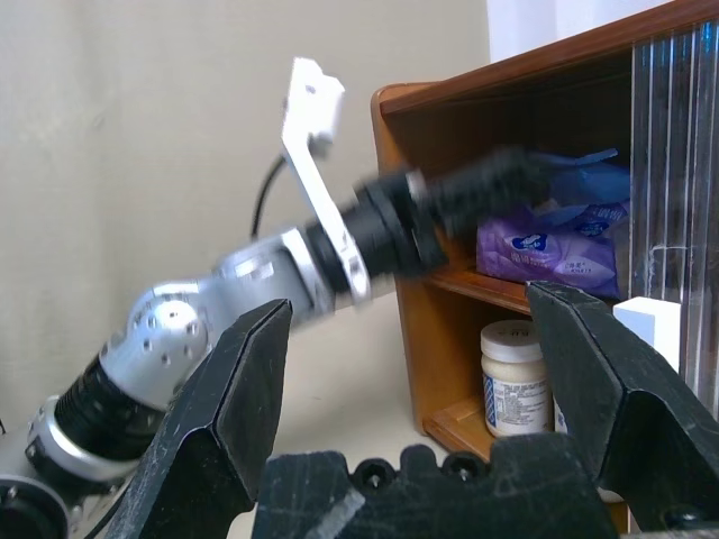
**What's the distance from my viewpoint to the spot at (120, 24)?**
59.4 centimeters from the camera.

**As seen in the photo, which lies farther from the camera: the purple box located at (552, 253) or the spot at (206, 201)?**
Farther: the spot at (206, 201)

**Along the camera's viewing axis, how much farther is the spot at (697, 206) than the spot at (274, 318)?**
Depth difference is 8.2 centimeters.

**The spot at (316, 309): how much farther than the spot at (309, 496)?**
Roughly 17.6 centimeters.

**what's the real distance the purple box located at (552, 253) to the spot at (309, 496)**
The distance is about 26.4 centimeters.

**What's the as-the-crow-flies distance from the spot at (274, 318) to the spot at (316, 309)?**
roughly 13.8 centimeters

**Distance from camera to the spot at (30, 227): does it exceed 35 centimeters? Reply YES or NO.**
YES

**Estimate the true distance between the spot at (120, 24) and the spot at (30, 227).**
Close to 30.3 centimeters.

